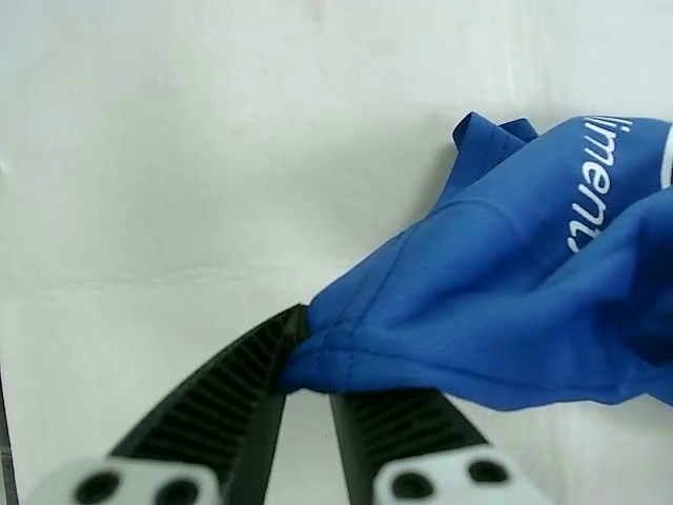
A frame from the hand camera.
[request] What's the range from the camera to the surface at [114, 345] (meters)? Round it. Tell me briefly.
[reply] The distance between the lens and the surface at [114, 345] is 0.34 meters.
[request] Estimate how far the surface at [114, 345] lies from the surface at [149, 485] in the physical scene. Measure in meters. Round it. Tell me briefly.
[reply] The distance from the surface at [149, 485] to the surface at [114, 345] is 0.30 meters.
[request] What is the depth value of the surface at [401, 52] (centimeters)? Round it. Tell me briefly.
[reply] From where the picture was taken, the surface at [401, 52] is about 26 centimeters away.
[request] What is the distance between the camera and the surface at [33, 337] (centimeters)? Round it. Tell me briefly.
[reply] The camera is separated from the surface at [33, 337] by 37 centimeters.
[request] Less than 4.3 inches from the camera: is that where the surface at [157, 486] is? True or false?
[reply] True
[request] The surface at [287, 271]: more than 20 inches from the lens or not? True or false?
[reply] False
